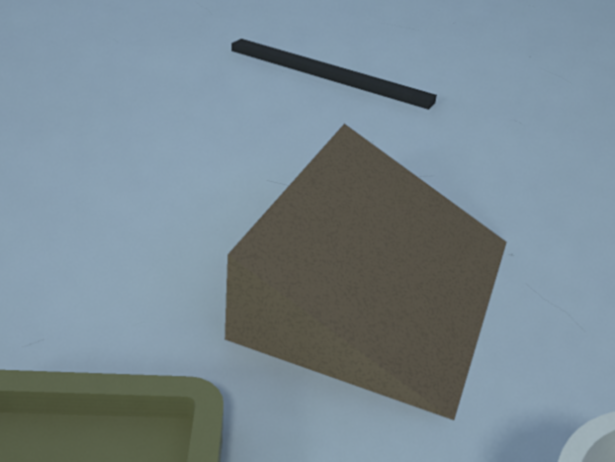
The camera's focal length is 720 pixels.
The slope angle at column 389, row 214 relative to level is 24°.
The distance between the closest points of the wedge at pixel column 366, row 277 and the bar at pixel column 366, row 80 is 0.108 metres.
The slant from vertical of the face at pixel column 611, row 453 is 5°.
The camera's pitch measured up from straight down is 56°.
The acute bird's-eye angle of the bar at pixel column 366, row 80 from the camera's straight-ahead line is 65°.
